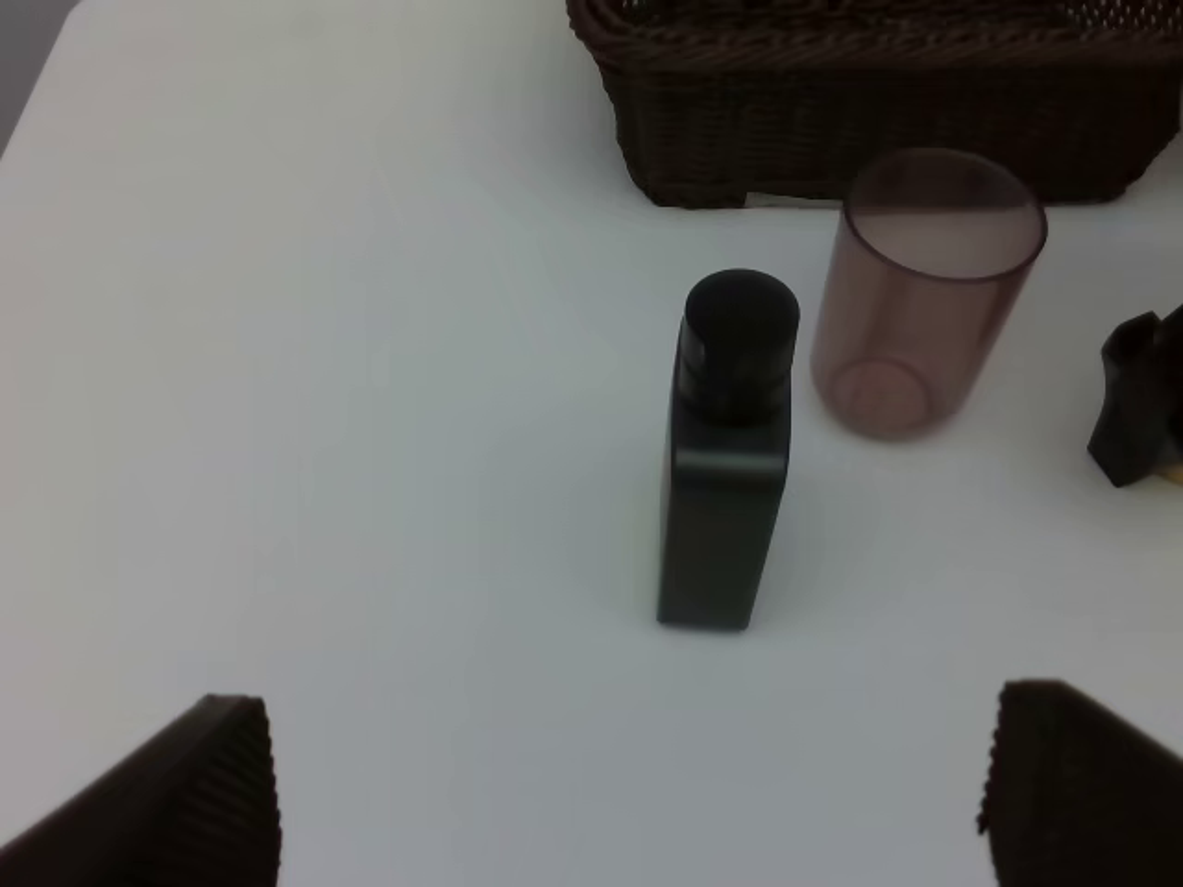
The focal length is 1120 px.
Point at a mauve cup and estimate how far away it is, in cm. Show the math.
Location: (943, 235)
Endpoints: (842, 422), (977, 157)
Span in the image = √((977 − 842)² + (422 − 157)²) = 297 px
True span ≈ 10.7 cm
Distance from the camera = focal length × true span / span in the image = 1120 × 10.7 / 297 = 40.4 cm
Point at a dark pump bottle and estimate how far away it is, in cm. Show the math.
Location: (729, 398)
Endpoints: (668, 445), (788, 454)
Span in the image = √((788 − 668)² + (454 − 445)²) = 120 px
True span ≈ 3.4 cm
Distance from the camera = focal length × true span / span in the image = 1120 × 3.4 / 120 = 31.7 cm
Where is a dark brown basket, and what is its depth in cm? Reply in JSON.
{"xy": [742, 97], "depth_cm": 44.5}
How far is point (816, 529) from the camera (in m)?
0.411
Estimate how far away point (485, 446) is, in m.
0.431
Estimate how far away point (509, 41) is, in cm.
58.2
